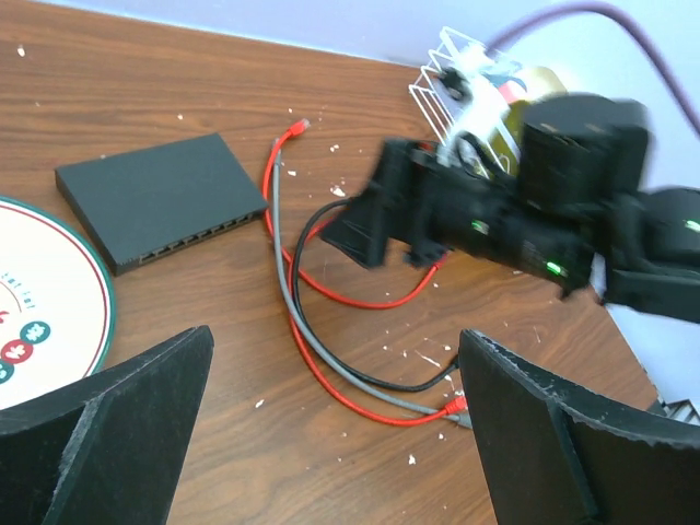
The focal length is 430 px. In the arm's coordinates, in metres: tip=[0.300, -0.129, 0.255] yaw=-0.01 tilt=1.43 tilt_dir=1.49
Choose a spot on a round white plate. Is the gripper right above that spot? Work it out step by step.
Round white plate: pixel (57, 294)
Where the gripper would land: (196, 448)
Offset right in the picture ≈ -0.123 m
Offset up in the picture ≈ 0.095 m
Picture right, in the arm's axes = (cos(yaw), sin(yaw)) = (cos(-0.01), sin(-0.01)) = (1.000, -0.010)
Picture up, in the arm's axes = (-sin(yaw), cos(yaw)) = (0.010, 1.000)
Move = offset right × picture right + offset up × picture up = -0.123 × (1.000, -0.010) + 0.095 × (0.010, 1.000) = (-0.122, 0.096) m
Target = tip + move = (0.300, -0.129) + (-0.122, 0.096) = (0.178, -0.033) m
Distance to move = √((-0.122)² + 0.096²) = 0.155 m
Lined up (within 0.02 m)? 0.155 ≥ 0.02, so no
